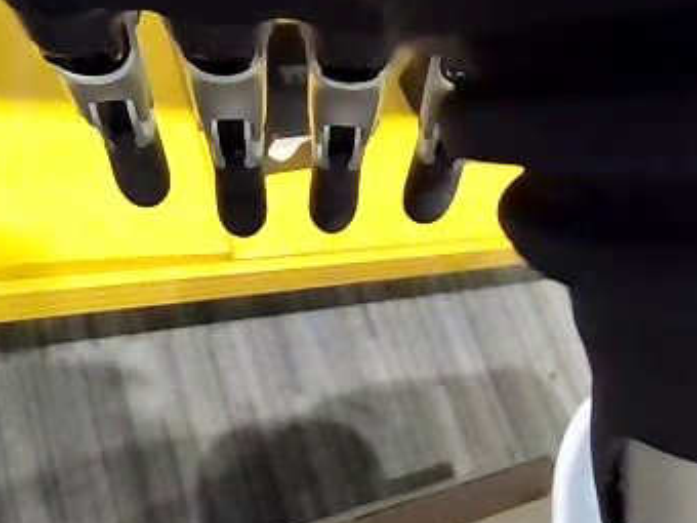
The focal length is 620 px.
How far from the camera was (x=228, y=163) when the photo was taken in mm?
167

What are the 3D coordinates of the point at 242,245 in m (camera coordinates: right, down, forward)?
(-0.074, -0.011, 0.435)

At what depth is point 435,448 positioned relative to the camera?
2.199 feet

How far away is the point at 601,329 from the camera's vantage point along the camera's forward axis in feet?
0.21

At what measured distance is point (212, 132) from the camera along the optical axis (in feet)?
0.51

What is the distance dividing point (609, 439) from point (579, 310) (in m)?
0.02

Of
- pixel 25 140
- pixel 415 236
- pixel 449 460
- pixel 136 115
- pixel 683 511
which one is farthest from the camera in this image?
pixel 449 460

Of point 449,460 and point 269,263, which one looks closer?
point 269,263

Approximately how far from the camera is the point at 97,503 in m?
0.51

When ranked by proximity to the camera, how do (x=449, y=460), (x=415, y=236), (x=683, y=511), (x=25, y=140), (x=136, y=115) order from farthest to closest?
(x=449, y=460) → (x=415, y=236) → (x=25, y=140) → (x=136, y=115) → (x=683, y=511)

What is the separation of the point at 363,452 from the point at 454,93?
60.3 cm

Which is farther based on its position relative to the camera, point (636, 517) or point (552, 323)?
point (552, 323)

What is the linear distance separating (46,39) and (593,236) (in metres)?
0.09

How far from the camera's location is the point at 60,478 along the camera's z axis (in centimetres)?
50.7

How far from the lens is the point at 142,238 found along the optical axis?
0.40m

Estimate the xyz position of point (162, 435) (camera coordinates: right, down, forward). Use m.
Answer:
(-0.169, 0.159, 0.556)

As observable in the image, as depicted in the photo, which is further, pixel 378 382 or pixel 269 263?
pixel 378 382

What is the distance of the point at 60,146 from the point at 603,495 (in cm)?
39.7

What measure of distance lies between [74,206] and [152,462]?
0.26 meters

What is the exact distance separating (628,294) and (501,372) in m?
0.73

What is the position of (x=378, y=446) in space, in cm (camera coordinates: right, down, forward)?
(3.1, 19.7, 64.3)

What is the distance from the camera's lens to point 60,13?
0.09 metres

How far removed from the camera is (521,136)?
0.205 feet
